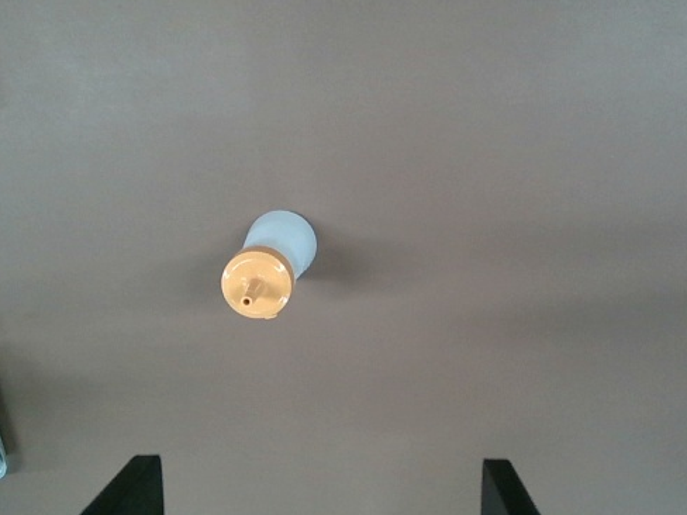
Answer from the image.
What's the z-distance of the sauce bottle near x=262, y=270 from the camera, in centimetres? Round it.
Somewhere near 41 centimetres.
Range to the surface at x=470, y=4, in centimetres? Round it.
I'd estimate 50 centimetres.
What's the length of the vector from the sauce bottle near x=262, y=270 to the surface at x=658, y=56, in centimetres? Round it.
About 42 centimetres apart.
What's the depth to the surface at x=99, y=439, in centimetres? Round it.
I'd estimate 63 centimetres.
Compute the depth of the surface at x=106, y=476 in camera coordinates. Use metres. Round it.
Approximately 0.64 metres.
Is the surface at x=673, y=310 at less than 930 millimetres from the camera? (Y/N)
Y.
